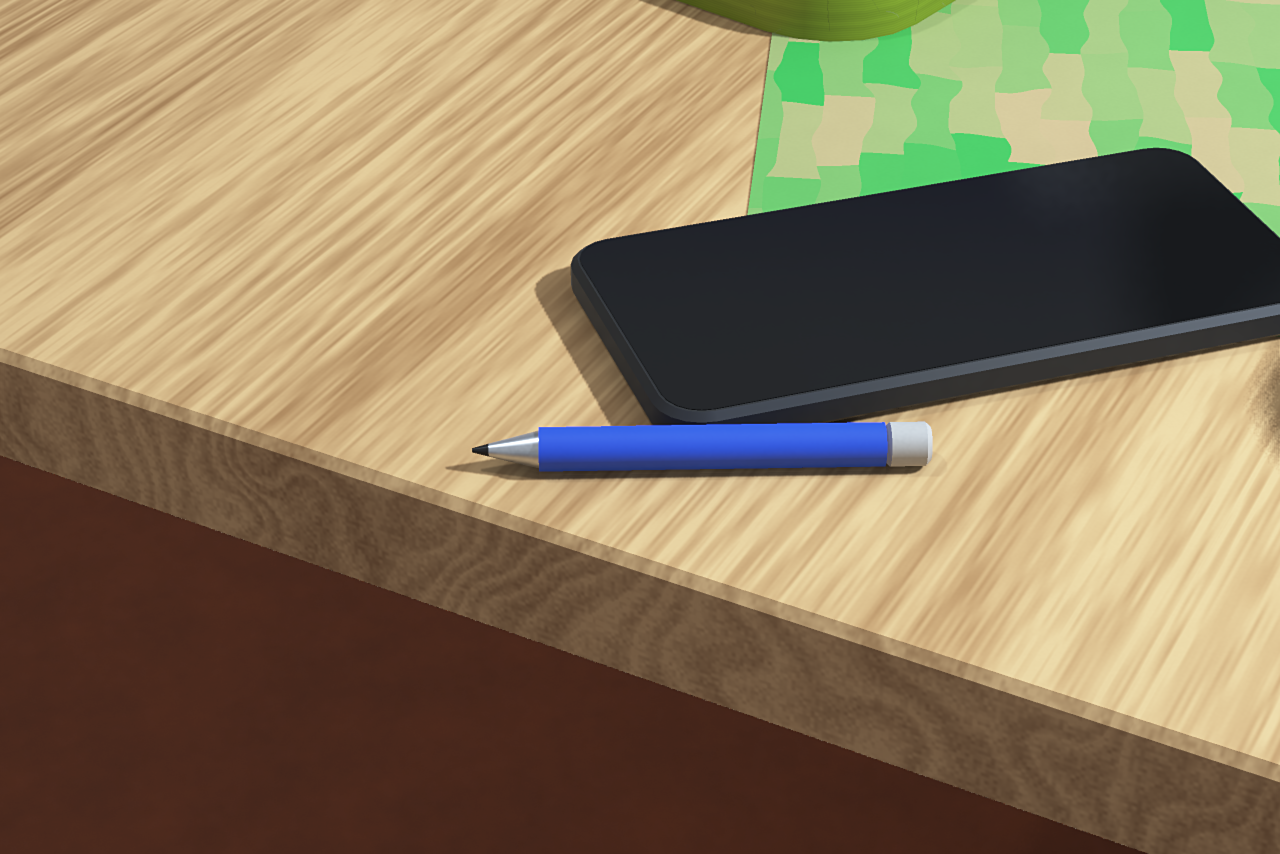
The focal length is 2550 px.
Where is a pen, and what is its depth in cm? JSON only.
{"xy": [717, 446], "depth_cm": 49.4}
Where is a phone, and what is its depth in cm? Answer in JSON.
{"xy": [931, 291], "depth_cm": 53.8}
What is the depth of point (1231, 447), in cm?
50.6
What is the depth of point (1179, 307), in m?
0.533
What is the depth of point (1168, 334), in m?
0.527
